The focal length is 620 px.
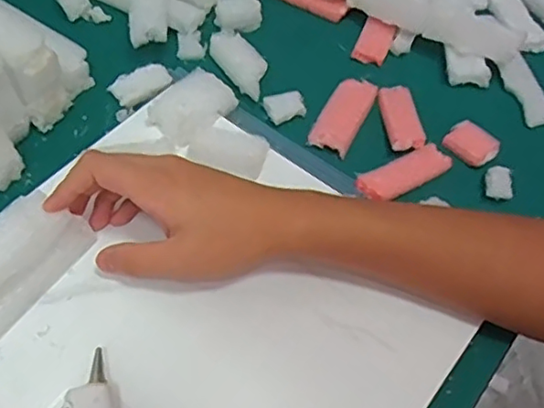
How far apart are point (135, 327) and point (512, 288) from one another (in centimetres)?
23.3

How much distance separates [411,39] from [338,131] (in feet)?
0.409

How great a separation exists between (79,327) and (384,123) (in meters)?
0.278

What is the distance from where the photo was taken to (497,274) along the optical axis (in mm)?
383

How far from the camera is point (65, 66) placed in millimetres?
484

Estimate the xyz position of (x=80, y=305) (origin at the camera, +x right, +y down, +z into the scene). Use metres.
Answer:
(-0.123, 0.065, 0.394)

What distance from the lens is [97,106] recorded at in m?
0.498

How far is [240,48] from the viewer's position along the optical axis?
1.732ft

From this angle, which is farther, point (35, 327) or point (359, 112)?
point (359, 112)

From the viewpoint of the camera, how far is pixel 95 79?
1.673ft

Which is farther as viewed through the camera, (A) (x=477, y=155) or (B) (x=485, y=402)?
(B) (x=485, y=402)

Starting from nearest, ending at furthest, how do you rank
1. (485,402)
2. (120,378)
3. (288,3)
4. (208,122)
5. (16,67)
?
(120,378), (16,67), (208,122), (288,3), (485,402)

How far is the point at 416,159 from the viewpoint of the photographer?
1.567 feet

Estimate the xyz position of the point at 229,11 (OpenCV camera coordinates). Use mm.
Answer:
(-37, -171, 551)

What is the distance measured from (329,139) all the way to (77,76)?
206mm

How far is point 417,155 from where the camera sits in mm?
479

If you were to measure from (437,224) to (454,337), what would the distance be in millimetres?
75

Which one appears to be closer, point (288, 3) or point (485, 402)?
point (288, 3)

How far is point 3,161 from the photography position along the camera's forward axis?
43.6 centimetres

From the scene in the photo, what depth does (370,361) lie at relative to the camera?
0.391m

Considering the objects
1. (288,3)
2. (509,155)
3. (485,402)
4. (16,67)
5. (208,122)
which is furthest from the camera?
(485,402)

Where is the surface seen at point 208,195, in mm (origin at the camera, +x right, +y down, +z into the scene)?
(-39, -5, 376)

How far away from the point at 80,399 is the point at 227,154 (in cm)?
19.6
